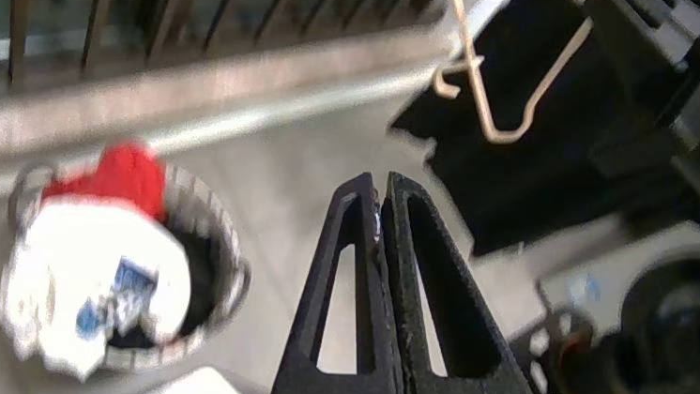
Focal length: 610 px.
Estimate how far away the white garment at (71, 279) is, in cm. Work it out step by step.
True size ≈ 28.3 cm
Edge pixels: (11, 256), (181, 323)
Size in the image = √((181 − 11)² + (323 − 256)²) = 183 px
Distance = focal length × true size / size in the image = 610 × 28.3 / 183 = 94.3 cm
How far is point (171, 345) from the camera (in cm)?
104.6
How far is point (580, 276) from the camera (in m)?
1.81
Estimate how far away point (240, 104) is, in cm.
139.4
